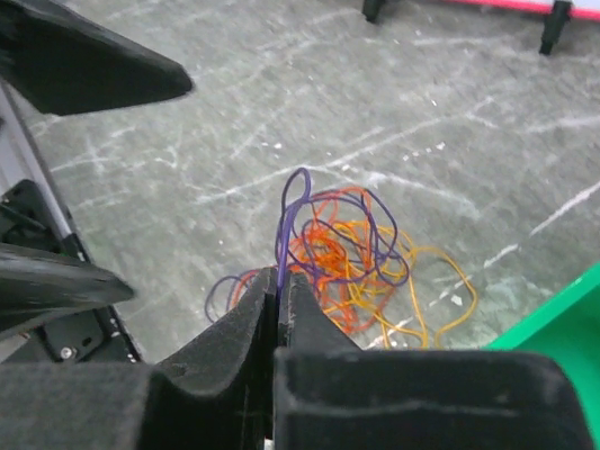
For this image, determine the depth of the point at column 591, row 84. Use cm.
38.9
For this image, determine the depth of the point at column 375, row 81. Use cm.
43.7
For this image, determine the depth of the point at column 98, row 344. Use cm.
44.3
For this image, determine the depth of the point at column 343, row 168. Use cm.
42.9
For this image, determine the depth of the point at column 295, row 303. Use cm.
11.1
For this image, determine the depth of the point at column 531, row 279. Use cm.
37.3
